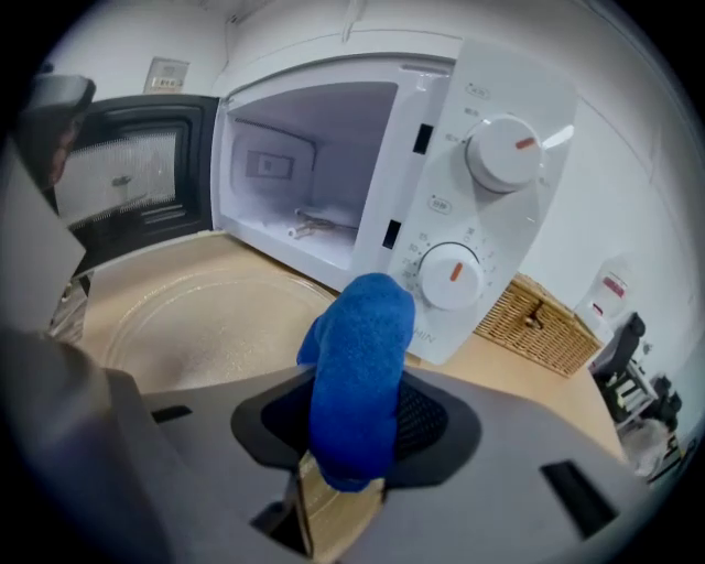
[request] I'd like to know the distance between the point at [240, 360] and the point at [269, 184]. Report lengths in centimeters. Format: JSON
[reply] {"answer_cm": 37.7}
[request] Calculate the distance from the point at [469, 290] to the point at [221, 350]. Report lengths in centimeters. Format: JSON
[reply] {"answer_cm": 19.7}
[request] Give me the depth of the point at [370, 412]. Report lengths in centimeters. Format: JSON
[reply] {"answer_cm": 6.6}
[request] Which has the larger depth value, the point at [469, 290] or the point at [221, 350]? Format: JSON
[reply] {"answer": "point at [221, 350]"}
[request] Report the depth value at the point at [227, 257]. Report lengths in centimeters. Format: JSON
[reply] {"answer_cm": 22.4}
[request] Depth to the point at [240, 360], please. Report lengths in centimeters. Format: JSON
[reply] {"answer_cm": 11.9}
